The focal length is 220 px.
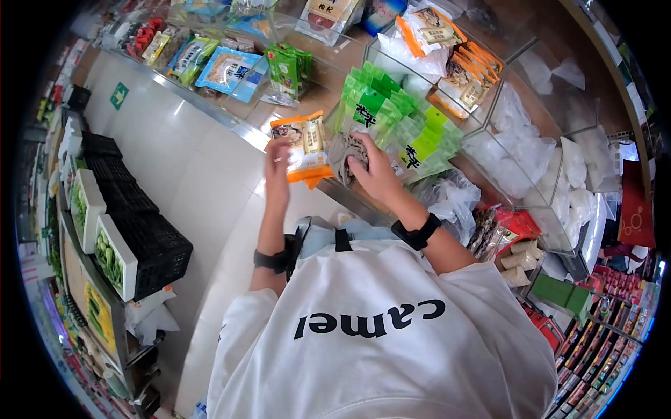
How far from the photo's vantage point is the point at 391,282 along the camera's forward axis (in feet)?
0.819

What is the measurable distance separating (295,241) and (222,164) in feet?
3.268

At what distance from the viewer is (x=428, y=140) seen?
0.434 m

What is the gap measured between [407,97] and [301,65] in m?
0.345

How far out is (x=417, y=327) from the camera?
6.73 inches

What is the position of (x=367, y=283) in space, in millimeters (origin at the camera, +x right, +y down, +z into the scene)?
(31, 96, 257)

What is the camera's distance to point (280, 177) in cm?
32.6

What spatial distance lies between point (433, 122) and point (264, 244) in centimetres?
43.4

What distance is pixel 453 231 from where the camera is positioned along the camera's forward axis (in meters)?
0.546

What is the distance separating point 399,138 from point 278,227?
1.111ft

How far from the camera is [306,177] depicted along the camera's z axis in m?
0.453

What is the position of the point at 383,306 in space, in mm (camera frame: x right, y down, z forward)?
(44, 108, 214)

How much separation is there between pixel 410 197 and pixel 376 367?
25.4 centimetres

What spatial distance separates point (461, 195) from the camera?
51.7 centimetres

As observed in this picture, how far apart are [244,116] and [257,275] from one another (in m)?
0.559

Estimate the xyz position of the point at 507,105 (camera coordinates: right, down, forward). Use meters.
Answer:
(0.484, -0.300, 0.436)

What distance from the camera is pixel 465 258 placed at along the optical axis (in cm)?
32.1

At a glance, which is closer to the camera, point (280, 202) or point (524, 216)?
point (280, 202)

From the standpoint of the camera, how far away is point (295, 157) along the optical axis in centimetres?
45.0
